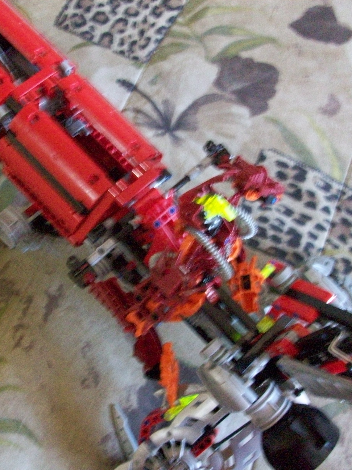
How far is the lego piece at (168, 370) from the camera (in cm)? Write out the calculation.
Edges: (171, 342), (168, 405)
Physical size ≈ 4.7 cm
Apparent size = sqrt((171 - 168)^2 + (405 - 342)^2) = 63 px
Focal length ≈ 610 px
Distance from the camera = focal length * physical size / apparent size = 610 * 4.7 / 63 = 45.5 cm
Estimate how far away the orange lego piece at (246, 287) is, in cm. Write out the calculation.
Edges: (253, 255), (253, 312)
Physical size ≈ 4.3 cm
Apparent size = 312 - 255 = 57 px
Distance from the camera = focal length * physical size / apparent size = 610 * 4.3 / 57 = 46.0 cm
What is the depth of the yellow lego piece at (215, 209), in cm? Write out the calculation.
Edges: (193, 201), (238, 214)
Physical size ≈ 3.5 cm
Apparent size = sqrt((238 - 193)^2 + (214 - 201)^2) = 47 px
Distance from the camera = focal length * physical size / apparent size = 610 * 3.5 / 47 = 45.4 cm
